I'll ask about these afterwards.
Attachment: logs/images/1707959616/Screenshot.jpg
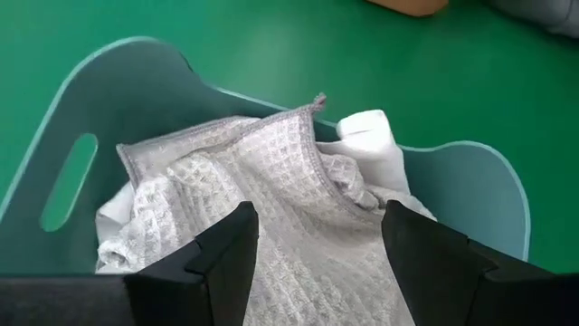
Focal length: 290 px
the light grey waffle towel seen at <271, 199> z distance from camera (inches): 6.7
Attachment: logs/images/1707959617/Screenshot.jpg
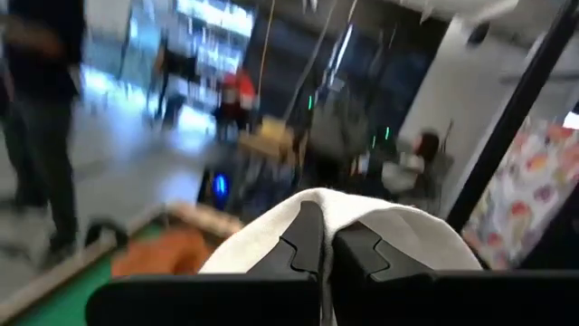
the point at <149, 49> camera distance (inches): 197.3
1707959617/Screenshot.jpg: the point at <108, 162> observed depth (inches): 124.7
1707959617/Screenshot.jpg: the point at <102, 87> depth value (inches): 197.1
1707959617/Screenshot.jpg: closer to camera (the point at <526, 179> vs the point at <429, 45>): point at <526, 179>
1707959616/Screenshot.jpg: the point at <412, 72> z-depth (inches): 12.4
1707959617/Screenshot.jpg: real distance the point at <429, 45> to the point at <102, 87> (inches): 222.0
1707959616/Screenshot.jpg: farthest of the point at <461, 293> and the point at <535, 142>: point at <535, 142>
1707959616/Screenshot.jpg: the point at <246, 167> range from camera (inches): 7.1
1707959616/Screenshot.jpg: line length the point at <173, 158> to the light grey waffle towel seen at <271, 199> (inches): 3.1
